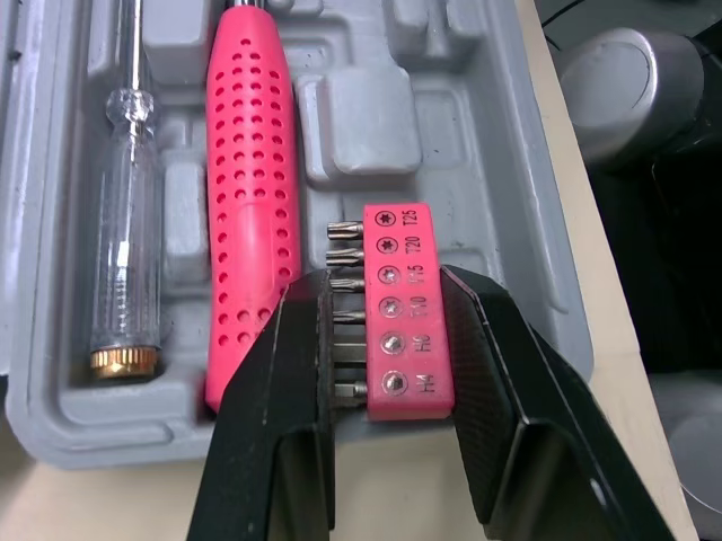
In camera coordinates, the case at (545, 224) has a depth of 0.104 m.
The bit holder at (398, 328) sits 0.089 m from the camera.
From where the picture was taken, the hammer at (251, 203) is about 0.099 m away.
